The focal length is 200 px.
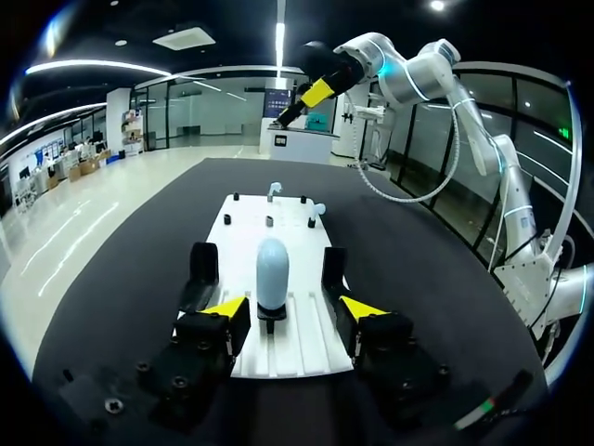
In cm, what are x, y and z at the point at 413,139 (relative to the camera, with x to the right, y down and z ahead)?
(201.9, -153.7, 281.2)

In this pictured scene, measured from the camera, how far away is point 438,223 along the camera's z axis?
0.386 m

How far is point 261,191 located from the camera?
41.7 centimetres

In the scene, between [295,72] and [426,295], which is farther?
[295,72]

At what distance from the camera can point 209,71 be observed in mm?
3132

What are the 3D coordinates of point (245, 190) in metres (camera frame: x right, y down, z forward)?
(-0.122, -0.081, 0.421)

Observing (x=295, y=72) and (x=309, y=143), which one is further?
(x=295, y=72)

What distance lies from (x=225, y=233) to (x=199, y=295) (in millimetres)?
126

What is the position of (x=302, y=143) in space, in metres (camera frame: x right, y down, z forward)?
(0.026, -1.056, 2.349)

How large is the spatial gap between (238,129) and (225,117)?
1.572 feet

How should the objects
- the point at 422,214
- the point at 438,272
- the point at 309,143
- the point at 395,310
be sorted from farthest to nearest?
the point at 309,143 → the point at 422,214 → the point at 438,272 → the point at 395,310

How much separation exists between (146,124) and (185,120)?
1.271 metres

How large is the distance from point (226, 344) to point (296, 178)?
487mm

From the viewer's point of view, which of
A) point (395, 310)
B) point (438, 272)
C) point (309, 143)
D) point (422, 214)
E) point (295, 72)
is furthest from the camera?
point (295, 72)

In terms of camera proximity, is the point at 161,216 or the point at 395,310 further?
the point at 161,216

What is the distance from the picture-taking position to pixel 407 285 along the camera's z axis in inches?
7.89

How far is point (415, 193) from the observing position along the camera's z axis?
2.890 meters

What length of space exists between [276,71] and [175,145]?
3.059 meters

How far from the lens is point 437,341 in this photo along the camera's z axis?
0.129 meters

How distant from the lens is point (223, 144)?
13.381ft

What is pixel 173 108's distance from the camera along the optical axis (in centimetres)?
349.2

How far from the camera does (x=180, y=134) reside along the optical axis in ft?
12.662

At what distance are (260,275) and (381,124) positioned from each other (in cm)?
349.2
